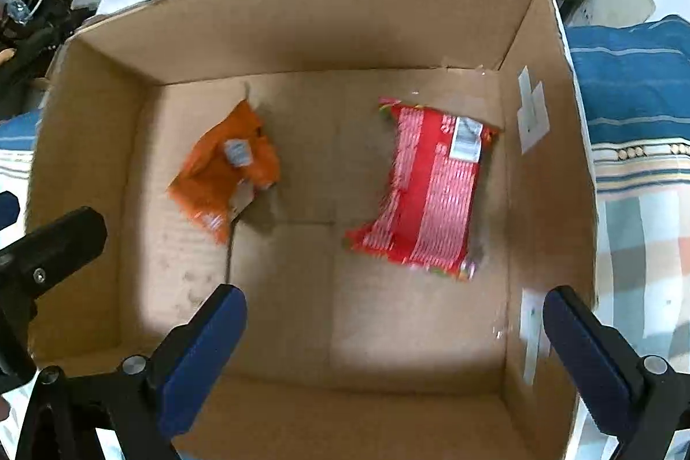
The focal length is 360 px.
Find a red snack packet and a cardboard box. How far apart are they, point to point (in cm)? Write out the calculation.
Red snack packet: pixel (420, 227), depth ≈ 20.6 cm
Cardboard box: pixel (369, 370), depth ≈ 22.0 cm
Difference across the image ≈ 10.7 cm
Depth difference = 22.0 − 20.6 = 1.4 cm
Total distance = √(difference across the image² + depth difference²) = √(10.7² + 1.4²) = 10.8 cm
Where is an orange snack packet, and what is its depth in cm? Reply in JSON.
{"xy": [234, 156], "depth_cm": 20.8}
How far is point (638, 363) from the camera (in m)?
0.061
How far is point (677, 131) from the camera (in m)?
0.224
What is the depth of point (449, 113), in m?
0.252
